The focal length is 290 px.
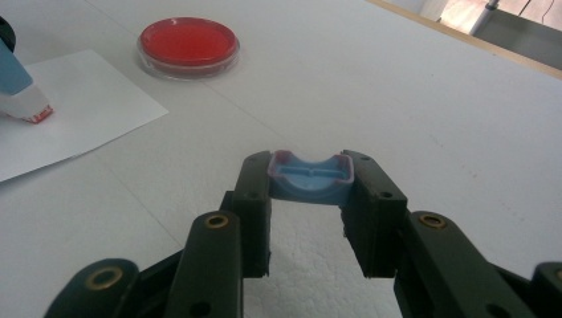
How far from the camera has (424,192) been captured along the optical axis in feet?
0.579

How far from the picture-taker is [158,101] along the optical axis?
19.9cm

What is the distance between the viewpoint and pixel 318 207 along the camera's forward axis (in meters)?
0.159

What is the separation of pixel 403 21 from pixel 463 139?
21.2 cm

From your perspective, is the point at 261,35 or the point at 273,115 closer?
the point at 273,115

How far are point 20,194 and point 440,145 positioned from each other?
255 mm

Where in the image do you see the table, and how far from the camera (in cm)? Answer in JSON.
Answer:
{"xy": [398, 85], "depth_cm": 25.7}

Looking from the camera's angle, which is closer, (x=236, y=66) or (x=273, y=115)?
(x=273, y=115)

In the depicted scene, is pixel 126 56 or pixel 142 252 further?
pixel 126 56

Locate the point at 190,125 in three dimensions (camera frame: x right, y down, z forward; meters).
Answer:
(-0.059, -0.022, 0.188)

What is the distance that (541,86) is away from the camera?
0.293m

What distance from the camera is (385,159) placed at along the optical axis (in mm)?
191

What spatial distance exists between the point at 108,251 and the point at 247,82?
0.497 feet

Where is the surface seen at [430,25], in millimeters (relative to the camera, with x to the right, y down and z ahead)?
(214, -190, 409)

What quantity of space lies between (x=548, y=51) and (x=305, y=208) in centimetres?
172.1

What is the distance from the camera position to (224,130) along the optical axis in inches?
7.42

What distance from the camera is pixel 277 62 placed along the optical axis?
25.4 centimetres

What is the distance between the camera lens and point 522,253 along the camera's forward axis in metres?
0.157
